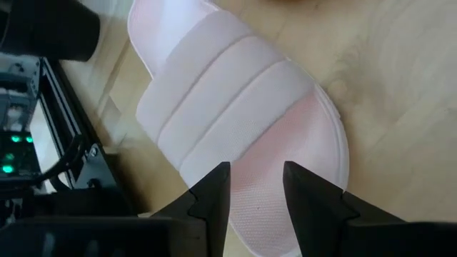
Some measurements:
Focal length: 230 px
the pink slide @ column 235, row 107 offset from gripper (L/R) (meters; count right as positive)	-0.007
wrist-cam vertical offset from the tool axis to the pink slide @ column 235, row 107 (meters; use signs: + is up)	+0.023
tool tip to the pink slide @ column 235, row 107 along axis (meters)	0.032
